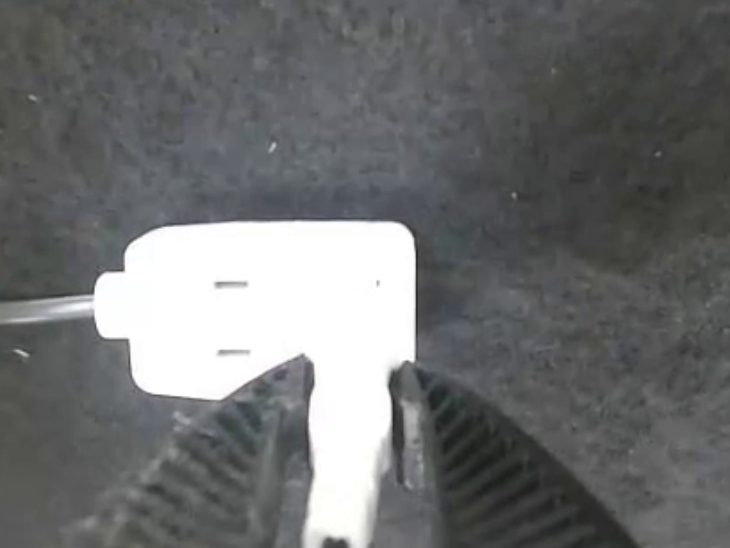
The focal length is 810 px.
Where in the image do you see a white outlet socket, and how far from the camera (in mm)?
(266, 306), 141 mm

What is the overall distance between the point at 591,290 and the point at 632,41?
49 mm

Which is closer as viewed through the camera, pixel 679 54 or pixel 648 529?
pixel 679 54

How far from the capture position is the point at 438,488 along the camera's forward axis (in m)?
0.102

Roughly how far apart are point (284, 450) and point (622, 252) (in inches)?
2.78

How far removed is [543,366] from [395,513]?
0.065 metres

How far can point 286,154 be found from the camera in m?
0.137

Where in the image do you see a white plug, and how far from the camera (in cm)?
(347,457), 12.4 cm

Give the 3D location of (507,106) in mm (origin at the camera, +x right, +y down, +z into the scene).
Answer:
(22, -26, 127)

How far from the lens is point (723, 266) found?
5.68 inches

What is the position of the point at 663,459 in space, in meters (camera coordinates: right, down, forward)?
(0.068, 0.042, 0.183)

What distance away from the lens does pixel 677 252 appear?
0.469 ft

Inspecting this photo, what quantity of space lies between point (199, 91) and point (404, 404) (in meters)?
0.059

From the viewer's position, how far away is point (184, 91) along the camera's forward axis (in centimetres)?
13.0

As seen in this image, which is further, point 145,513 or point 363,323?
point 363,323

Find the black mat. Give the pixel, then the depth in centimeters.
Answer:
(729,120), 12.5 centimeters

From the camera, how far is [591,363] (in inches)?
6.46

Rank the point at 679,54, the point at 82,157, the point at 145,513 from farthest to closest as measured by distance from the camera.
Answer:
the point at 82,157
the point at 679,54
the point at 145,513

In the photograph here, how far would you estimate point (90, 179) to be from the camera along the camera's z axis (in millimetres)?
143

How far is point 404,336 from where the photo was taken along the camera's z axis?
0.138 metres
